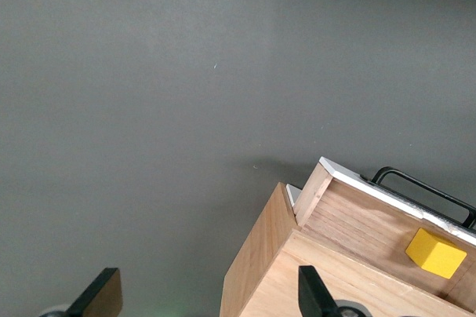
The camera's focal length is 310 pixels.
- What distance separates the black handle from the camera?
A: 20.1 cm B: 4.3 cm C: 9.3 cm D: 43.6 cm
- D
- Is the small yellow block beyond where the jaws end up after a 14 cm advance along their pointing direction?
A: Yes B: No
- A
- The black handle: lateral and vertical shift needed to align the TCP?
A: 31.8 cm to the left / 0.4 cm up B: 31.8 cm to the right / 0.4 cm up
- B
